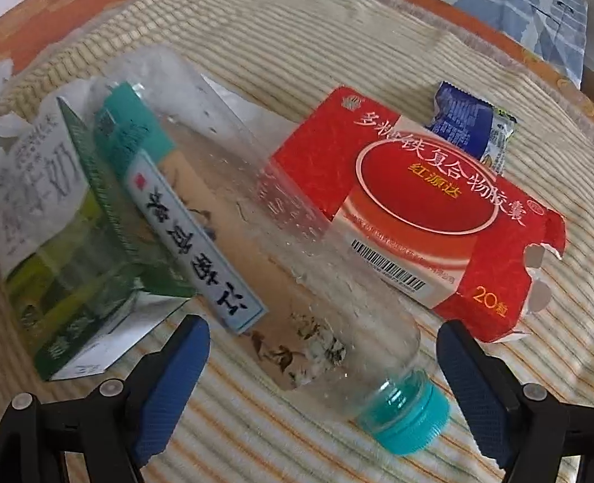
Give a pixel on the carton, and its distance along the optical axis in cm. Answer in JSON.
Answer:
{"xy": [76, 250], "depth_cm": 10.0}

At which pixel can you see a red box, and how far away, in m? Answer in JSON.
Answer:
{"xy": [424, 224], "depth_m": 0.141}

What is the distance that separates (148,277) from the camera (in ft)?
0.334

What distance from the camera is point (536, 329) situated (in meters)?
0.148

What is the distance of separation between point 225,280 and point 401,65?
224 mm

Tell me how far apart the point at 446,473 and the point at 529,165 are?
0.201m

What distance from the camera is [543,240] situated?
5.60 inches

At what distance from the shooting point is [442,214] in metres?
0.143

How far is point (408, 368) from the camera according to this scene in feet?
0.329

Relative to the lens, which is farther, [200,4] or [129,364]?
[200,4]

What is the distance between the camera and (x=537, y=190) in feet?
0.612

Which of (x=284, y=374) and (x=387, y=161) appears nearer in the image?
(x=284, y=374)

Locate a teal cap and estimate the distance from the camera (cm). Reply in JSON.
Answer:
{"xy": [405, 415], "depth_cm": 10.3}

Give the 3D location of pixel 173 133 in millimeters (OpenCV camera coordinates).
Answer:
(-41, -35, 104)

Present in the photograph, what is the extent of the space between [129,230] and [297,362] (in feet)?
0.224

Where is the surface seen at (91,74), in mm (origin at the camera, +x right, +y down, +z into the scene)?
(-173, -133, 222)

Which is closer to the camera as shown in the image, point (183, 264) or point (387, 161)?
point (183, 264)

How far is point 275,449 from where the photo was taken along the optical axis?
12.4cm

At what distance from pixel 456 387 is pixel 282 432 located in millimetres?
76

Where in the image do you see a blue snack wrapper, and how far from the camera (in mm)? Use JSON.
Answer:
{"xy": [468, 118], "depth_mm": 188}

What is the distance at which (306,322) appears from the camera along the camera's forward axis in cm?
9.6
